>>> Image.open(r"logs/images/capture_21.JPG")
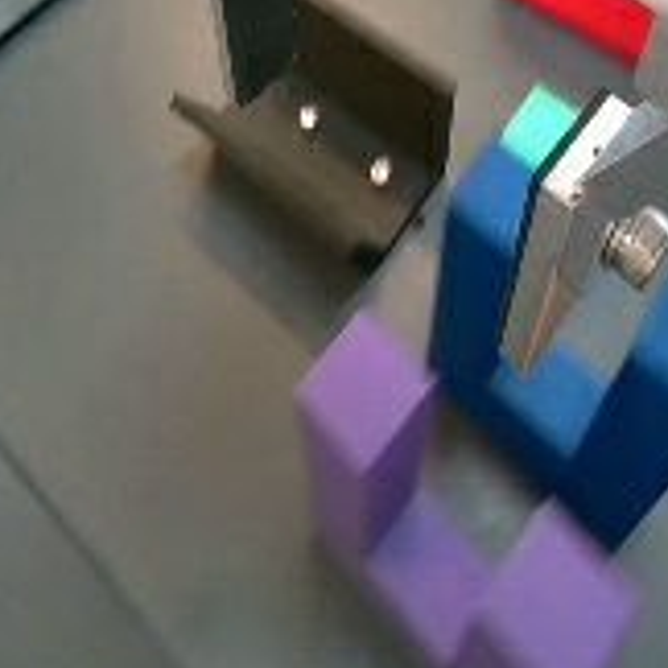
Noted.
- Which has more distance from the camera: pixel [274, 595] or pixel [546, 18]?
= pixel [546, 18]
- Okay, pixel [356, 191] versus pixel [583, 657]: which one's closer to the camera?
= pixel [583, 657]
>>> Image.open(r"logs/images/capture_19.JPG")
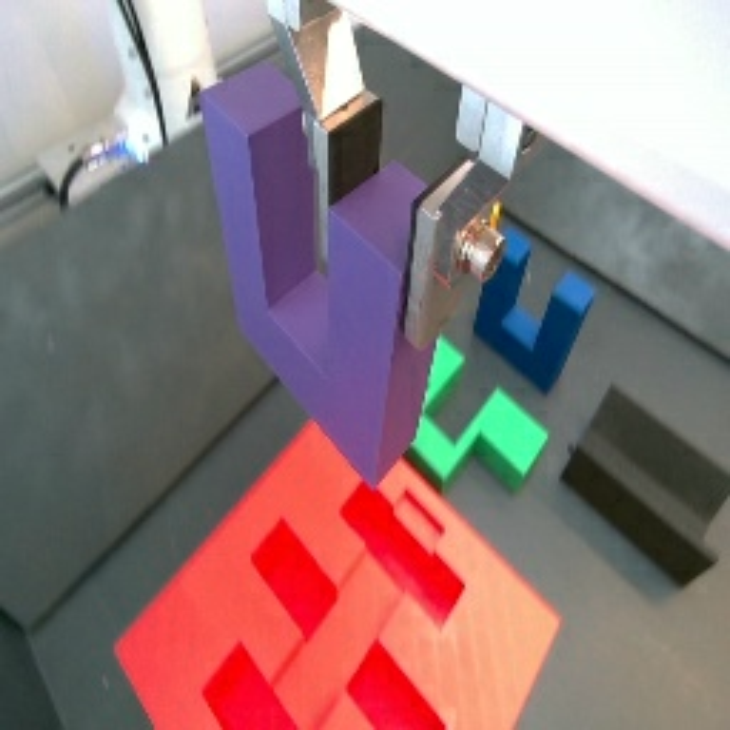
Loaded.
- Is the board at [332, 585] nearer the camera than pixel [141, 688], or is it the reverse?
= pixel [141, 688]
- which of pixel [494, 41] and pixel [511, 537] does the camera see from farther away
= pixel [511, 537]
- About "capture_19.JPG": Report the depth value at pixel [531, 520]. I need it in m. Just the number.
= 0.418
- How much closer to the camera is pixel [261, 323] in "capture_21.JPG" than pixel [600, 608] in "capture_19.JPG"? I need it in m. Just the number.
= 0.059
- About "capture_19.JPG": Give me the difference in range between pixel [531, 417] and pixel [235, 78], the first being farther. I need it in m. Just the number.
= 0.291
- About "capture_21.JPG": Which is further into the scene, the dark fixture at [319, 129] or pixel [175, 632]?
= dark fixture at [319, 129]
